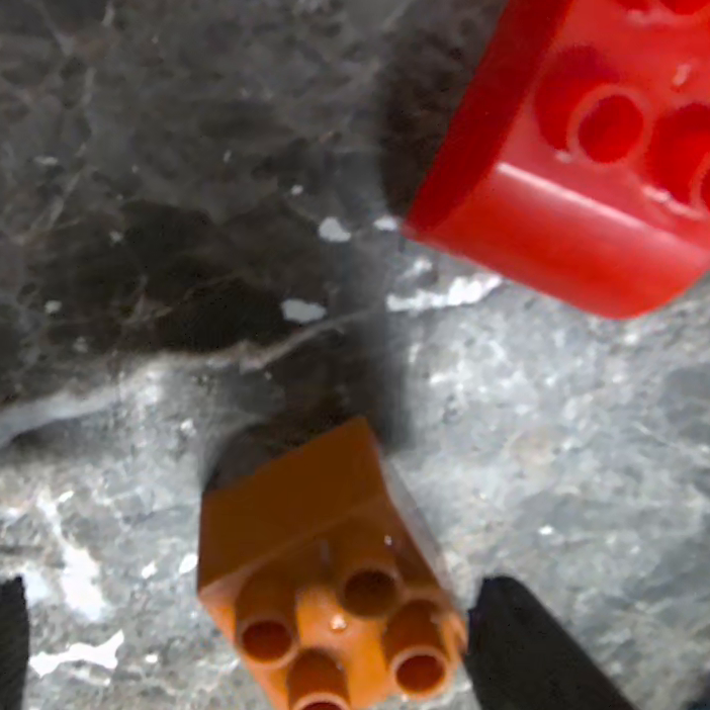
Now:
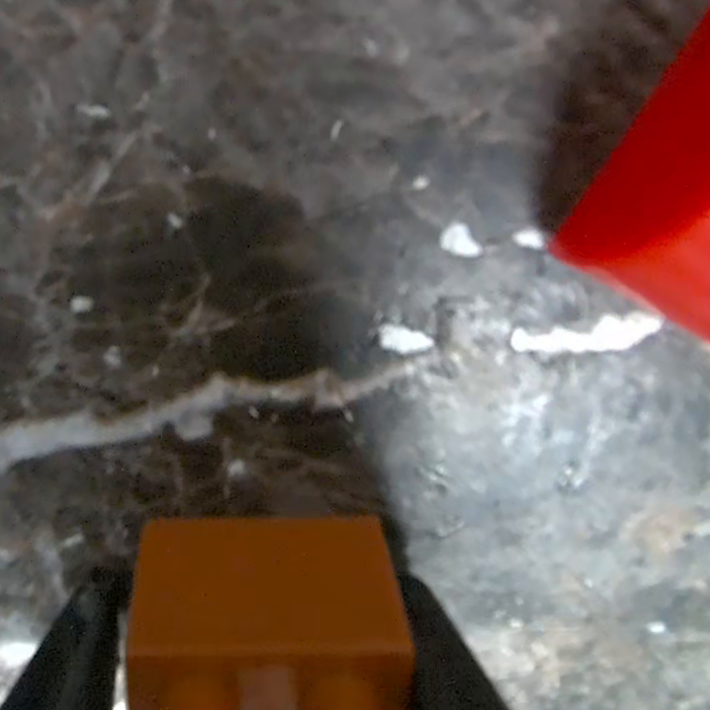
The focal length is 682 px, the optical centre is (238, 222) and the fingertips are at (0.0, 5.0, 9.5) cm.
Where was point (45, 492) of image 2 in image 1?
[40, 458]
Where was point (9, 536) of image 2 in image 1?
[16, 497]
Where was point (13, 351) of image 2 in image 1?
[5, 348]
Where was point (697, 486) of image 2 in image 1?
[555, 408]
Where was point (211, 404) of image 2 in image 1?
[161, 375]
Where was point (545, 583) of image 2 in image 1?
[447, 499]
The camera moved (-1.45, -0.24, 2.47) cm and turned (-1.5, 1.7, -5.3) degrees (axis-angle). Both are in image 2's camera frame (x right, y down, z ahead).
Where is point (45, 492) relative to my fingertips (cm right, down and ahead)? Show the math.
In image 1: (40, 458)
Lens distortion: small
Without the rotation = (40, 458) rotated by (1.5, -1.7, 5.3) degrees = (-1, 420)
Parallax in y = 420 − 492 = -72 px
Pixels from centre = 420 − 222 = 198 px
Depth = (focal length × move down − pixels from centre × move ahead) ÷ parallax = (682 × (-0.24) − 198 × 2.47) ÷ (-72) = (-163.68 − 489.06) ÷ (-72) = -652.74 ÷ (-72) = 9.1 cm
Right of the camera ≈ -2.6 cm
Down from the camera ≈ 3.4 cm
Offset = (right, down, depth) − fingertips = (-2.6, 3.4, 9.1) − (0.0, 5.0, 9.5) = (-2.6, -1.6, -0.4) cm
If I closed now, would that point be between the fingertips? maybe
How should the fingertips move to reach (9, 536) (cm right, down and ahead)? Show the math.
In image 1: (16, 497)
Lens distortion: small
Without the rotation = (16, 497) rotated by (1.5, -1.7, 5.3) degrees = (-28, 457)
Parallax in y = 457 − 536 = -79 px
Pixels from centre = 457 − 222 = 235 px
Depth = (focal length × move down − pixels from centre × move ahead) ÷ parallax = (682 × (-0.24) − 235 × 2.47) ÷ (-79) = (-163.68 − 580.45) ÷ (-79) = -744.13 ÷ (-79) = 9.4 cm
Right of the camera ≈ -3.2 cm
Down from the camera ≈ 4.1 cm
Offset = (right, down, depth) − fingertips = (-3.2, 4.1, 9.4) − (0.0, 5.0, 9.5) = (-3.2, -0.9, -0.1) cm
If I closed now, would that point be between the fingertips? maybe
